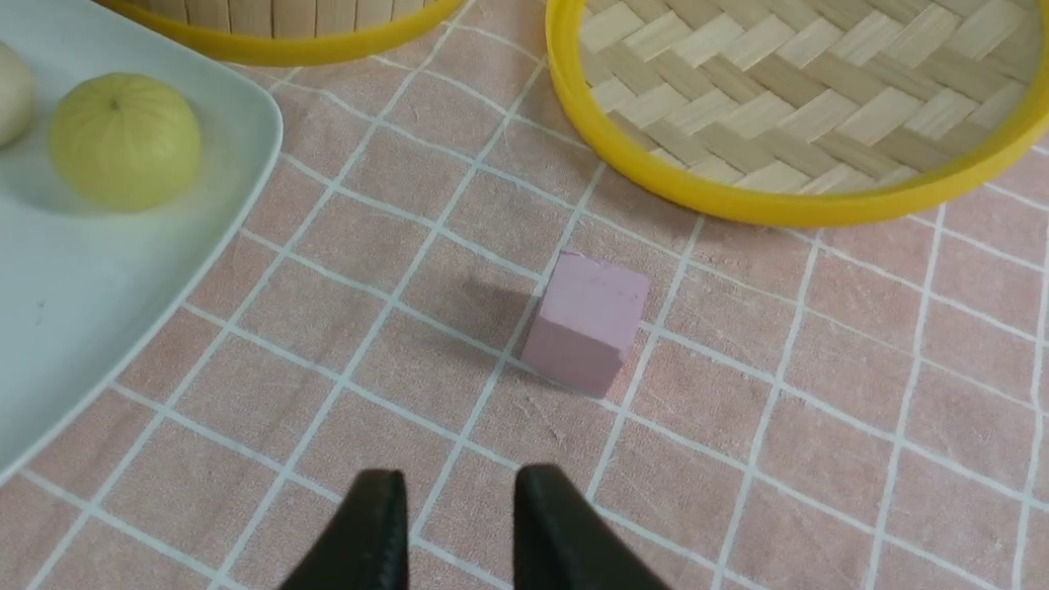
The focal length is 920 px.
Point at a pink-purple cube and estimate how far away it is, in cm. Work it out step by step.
Position in the image: (596, 293)
Edges: (563, 385), (610, 263)
Apparent size = √((610 - 563)² + (385 - 263)²) = 131 px
Actual size ≈ 4.9 cm
Depth = focal length · actual size / apparent size = 920 · 4.9 / 131 = 34.4 cm
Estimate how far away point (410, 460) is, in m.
0.325
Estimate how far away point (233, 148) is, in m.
0.377
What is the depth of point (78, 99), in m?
0.332
